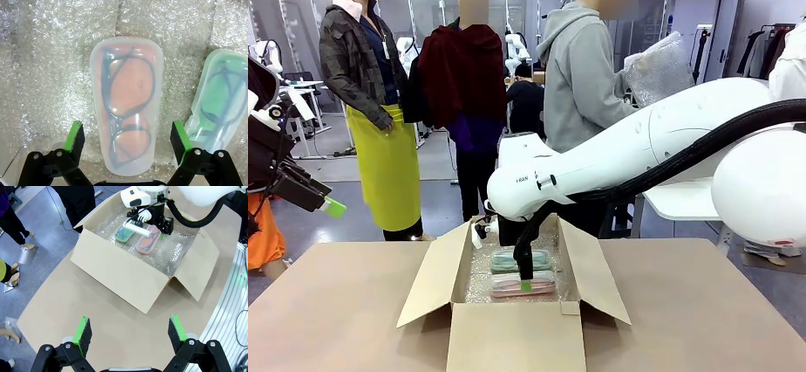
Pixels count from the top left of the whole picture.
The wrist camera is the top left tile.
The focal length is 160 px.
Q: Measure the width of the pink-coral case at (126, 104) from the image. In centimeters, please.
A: About 7cm
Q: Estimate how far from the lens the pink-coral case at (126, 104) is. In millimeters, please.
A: About 153mm
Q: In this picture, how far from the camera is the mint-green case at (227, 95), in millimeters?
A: About 140mm
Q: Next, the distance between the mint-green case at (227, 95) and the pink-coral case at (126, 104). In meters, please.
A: About 0.10m
